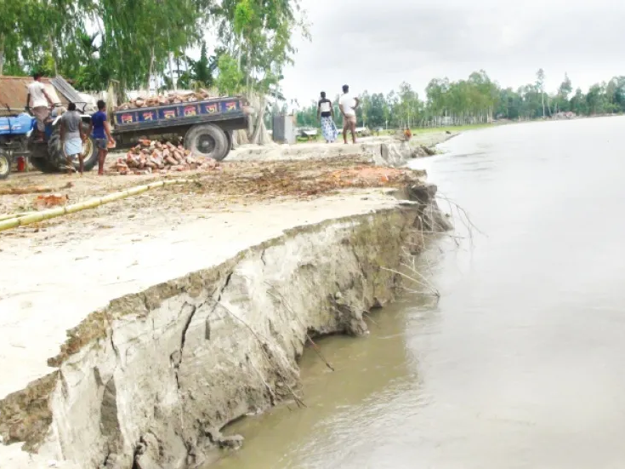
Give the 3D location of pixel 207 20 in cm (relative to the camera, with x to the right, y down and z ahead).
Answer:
(-542, -1097, 3293)

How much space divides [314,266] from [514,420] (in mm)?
2205

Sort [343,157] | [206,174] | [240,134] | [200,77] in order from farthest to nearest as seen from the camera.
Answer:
[200,77], [240,134], [343,157], [206,174]

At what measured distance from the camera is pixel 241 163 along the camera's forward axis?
15.9 metres

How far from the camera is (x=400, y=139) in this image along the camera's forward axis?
28.2m

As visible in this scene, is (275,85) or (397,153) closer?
(397,153)

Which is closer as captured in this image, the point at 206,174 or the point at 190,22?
the point at 206,174

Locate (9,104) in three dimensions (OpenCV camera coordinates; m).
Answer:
(-6.12, -2.63, 12.85)

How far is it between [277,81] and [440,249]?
2604 centimetres

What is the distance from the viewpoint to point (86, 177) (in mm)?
11769

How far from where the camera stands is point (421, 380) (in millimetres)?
5165

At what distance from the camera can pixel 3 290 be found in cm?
382

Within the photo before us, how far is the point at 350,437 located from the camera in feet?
13.9

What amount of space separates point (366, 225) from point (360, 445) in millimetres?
3020

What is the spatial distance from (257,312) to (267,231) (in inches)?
40.8

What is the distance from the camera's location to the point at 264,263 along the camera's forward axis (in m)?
5.02

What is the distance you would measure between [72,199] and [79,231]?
2.70 m

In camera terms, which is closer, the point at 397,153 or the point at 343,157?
the point at 343,157

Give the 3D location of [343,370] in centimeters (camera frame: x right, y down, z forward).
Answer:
(26, 112, 532)

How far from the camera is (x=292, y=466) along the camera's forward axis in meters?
3.93

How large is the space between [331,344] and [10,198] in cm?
526

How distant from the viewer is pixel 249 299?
460 centimetres

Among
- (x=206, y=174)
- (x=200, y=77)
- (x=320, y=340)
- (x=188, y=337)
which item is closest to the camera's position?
(x=188, y=337)
